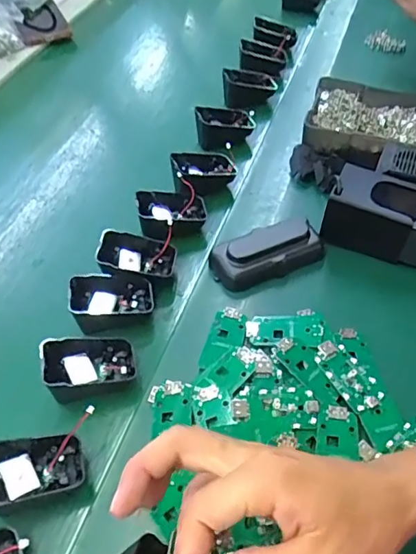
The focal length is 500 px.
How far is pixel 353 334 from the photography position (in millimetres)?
419

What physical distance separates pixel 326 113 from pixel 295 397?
1.223 feet

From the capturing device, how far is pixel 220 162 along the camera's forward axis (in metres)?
0.589

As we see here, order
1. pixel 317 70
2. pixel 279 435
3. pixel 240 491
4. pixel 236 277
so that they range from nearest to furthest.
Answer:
pixel 240 491, pixel 279 435, pixel 236 277, pixel 317 70

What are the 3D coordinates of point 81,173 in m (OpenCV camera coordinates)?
(-0.147, -0.120, 0.615)

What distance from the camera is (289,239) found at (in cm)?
47.0

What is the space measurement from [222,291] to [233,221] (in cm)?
8.1

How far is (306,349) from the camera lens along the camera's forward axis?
15.85 inches

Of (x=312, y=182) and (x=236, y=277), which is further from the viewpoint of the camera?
(x=312, y=182)

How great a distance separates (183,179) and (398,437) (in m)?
0.327

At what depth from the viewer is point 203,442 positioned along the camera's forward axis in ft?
0.833

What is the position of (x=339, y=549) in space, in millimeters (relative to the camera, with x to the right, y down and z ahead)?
(60, 125, 217)

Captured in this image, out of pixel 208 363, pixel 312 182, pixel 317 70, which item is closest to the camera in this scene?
pixel 208 363

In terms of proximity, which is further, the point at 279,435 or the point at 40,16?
the point at 40,16

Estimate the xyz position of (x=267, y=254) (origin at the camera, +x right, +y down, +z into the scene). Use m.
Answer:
(0.056, -0.020, 0.460)

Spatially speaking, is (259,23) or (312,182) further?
(259,23)

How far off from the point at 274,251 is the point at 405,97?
11.97 inches

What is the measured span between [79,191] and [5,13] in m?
0.389

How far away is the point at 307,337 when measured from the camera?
0.412 meters

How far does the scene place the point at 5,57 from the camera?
0.826 metres

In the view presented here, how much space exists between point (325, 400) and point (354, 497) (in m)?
0.147

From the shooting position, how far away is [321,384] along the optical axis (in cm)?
38.4

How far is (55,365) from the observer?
0.393 metres
